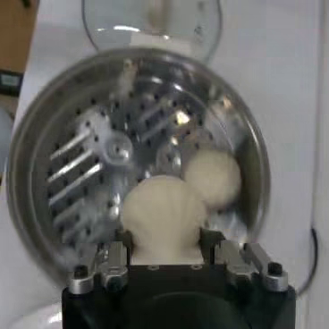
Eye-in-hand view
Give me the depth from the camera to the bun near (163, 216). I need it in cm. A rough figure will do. I'd estimate 24cm.
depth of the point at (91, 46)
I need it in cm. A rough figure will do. The depth is 57cm.
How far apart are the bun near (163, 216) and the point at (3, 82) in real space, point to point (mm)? ~1248mm
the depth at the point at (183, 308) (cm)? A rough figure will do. Around 13cm.
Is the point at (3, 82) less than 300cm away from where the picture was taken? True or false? True.
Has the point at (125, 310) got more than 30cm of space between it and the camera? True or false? False.
